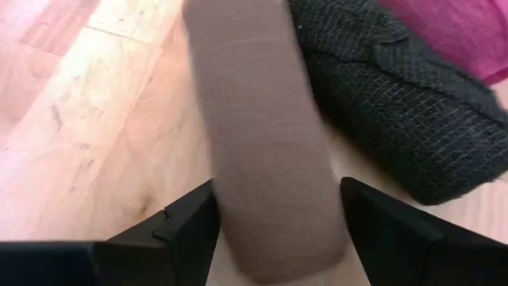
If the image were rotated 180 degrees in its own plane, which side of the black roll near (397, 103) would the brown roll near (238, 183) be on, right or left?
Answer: right
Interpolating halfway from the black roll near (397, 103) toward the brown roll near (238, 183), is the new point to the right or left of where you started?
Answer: left
